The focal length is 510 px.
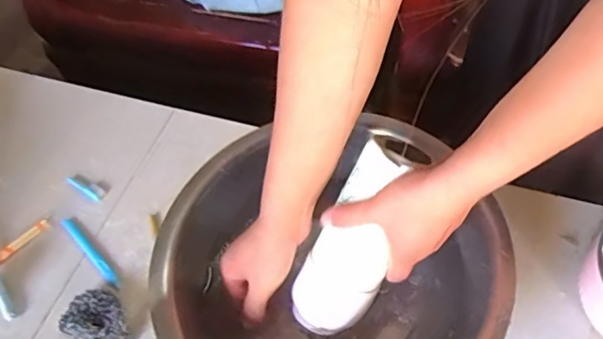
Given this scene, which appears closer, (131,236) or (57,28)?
(131,236)

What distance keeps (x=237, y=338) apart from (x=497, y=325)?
23.9 cm

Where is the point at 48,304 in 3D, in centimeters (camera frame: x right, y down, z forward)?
(-27.7, 15.0, 58.6)

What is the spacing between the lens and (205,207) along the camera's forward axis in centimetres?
52.4

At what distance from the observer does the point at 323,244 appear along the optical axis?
1.572 feet

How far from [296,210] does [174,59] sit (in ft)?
2.94

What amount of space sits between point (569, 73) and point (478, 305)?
0.24m

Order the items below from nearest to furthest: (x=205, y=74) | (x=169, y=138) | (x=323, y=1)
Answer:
(x=323, y=1) < (x=169, y=138) < (x=205, y=74)

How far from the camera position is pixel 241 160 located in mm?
544

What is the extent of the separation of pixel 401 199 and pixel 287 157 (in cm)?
10.2

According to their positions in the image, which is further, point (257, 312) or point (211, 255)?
point (211, 255)

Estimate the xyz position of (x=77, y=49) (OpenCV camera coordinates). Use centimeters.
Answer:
(-47.0, -25.2, 114.7)

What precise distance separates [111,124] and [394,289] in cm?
45.9

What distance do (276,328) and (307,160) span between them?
18.4 cm

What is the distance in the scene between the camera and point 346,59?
14.91 inches

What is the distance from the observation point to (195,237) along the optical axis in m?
0.51

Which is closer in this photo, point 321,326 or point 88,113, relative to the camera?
point 321,326

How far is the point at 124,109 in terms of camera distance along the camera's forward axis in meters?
0.73

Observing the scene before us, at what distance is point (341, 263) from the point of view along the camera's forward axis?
0.47m

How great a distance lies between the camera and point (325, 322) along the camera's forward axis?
481 mm

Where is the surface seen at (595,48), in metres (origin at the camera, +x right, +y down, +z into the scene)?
(0.178, -0.073, 0.298)

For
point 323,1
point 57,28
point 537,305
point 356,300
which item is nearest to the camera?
point 323,1

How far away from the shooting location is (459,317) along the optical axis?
473mm
